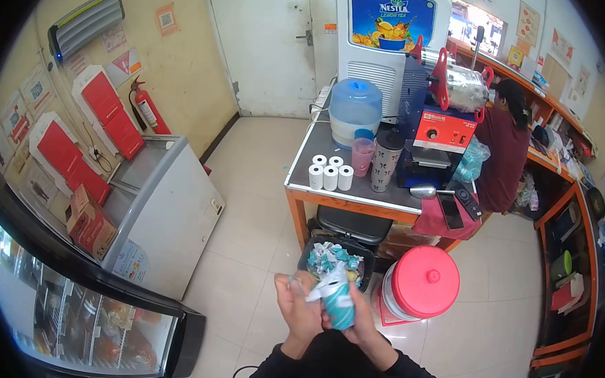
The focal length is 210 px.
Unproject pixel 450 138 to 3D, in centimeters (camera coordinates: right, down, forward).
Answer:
(44.6, -15.4, 51.2)

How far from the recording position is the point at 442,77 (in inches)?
14.90

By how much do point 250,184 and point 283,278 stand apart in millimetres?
1625

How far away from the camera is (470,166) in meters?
0.622

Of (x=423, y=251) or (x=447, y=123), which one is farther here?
(x=423, y=251)

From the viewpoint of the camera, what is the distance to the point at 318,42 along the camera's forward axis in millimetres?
1564

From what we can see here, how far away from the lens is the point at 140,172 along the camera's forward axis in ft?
3.772

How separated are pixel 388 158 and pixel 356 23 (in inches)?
20.86

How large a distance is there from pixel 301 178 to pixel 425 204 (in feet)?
1.548

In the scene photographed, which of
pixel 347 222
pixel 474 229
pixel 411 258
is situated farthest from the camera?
pixel 347 222

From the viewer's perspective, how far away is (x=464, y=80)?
35.0cm

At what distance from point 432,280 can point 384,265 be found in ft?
1.794

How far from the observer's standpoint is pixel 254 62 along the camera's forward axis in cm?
188.3

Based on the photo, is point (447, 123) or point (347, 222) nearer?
point (447, 123)

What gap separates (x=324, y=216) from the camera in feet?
3.413

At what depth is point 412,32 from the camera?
1.774ft

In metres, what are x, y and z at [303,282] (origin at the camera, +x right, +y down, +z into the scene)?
(0.001, 0.143, 0.304)

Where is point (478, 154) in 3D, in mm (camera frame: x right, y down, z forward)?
(678, -135, 598)

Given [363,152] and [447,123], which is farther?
[363,152]

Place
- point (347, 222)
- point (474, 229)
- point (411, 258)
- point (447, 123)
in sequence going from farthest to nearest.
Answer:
point (347, 222), point (411, 258), point (474, 229), point (447, 123)

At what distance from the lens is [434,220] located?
656mm

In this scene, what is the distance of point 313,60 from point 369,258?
173.1 centimetres

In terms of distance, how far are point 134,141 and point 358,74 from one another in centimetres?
139.5
